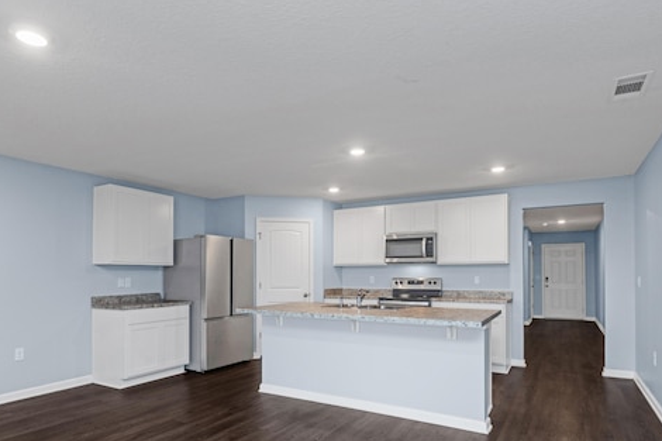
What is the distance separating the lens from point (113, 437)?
3262 mm

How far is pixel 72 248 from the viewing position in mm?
4758

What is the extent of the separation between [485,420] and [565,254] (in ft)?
30.2

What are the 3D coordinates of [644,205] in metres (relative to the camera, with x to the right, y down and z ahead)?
(3.09, -0.14, 4.63)

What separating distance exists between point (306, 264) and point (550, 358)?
12.2 feet

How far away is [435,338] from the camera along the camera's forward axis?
3.73m

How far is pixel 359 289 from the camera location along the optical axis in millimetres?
7181

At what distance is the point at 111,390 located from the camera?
455 centimetres

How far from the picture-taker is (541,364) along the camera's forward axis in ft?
19.8

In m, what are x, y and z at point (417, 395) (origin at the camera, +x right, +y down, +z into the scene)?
(0.73, 1.48, 3.76)

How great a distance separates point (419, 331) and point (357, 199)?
11.7 feet

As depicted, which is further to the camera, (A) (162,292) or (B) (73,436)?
(A) (162,292)

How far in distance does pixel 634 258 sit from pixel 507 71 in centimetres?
381

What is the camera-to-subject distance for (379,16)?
2047mm

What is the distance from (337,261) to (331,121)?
3.91 m

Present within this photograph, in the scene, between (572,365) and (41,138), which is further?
(572,365)

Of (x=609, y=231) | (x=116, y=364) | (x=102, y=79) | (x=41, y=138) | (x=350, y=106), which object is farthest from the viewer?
(x=609, y=231)

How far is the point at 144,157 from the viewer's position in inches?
171

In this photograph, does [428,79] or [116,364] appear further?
[116,364]

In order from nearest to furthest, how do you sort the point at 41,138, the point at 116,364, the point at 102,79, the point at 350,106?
the point at 102,79
the point at 350,106
the point at 41,138
the point at 116,364

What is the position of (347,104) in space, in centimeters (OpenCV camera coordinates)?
(10, -77, 309)

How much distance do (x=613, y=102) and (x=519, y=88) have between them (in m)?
0.76

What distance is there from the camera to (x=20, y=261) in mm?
4284
